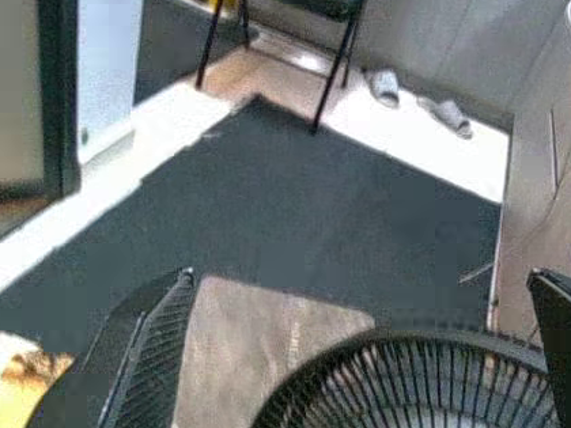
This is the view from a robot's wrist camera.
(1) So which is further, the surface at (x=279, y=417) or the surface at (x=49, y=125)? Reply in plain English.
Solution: The farther one is the surface at (x=49, y=125).
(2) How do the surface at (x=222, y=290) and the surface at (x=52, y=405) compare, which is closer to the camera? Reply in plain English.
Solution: I'd say the surface at (x=52, y=405).
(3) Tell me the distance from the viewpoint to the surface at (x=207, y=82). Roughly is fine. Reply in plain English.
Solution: About 1606 mm from the camera.
